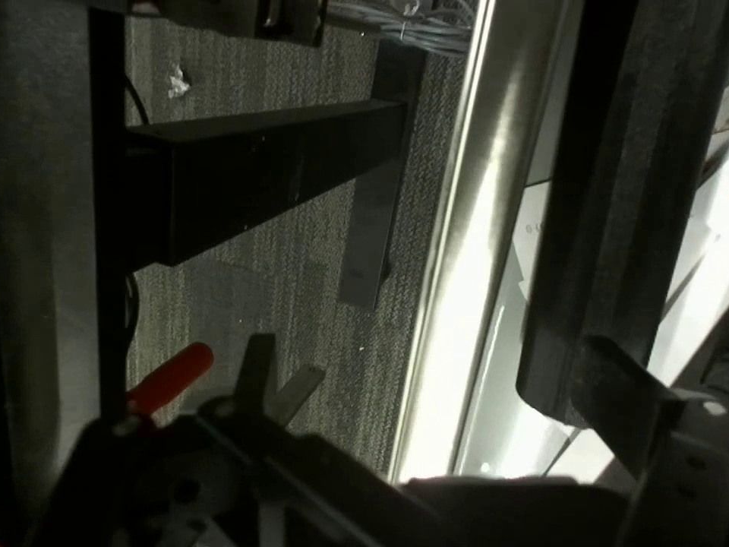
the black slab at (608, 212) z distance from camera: 6.6 inches
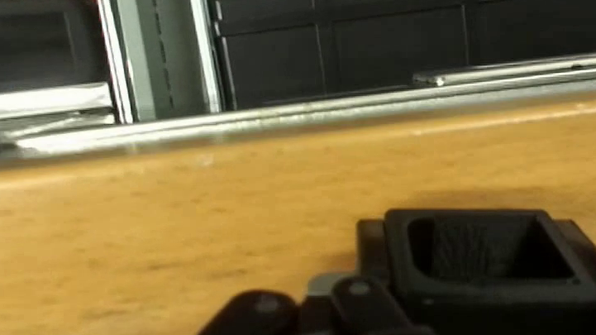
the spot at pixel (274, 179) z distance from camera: 7.2 inches
